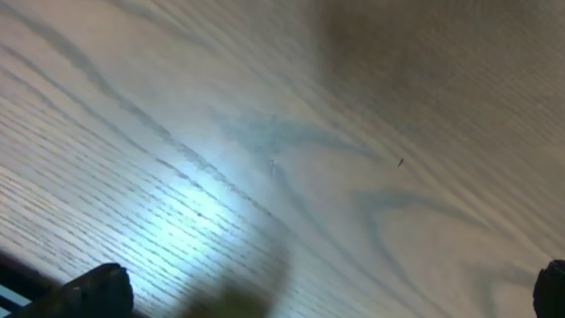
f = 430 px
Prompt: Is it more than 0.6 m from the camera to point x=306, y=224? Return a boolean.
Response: False

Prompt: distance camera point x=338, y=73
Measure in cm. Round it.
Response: 31 cm

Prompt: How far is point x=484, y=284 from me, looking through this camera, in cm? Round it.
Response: 33 cm

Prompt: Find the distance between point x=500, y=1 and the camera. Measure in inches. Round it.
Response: 12 in

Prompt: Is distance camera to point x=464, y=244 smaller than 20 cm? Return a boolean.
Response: False

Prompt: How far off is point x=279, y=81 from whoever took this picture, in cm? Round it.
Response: 31 cm

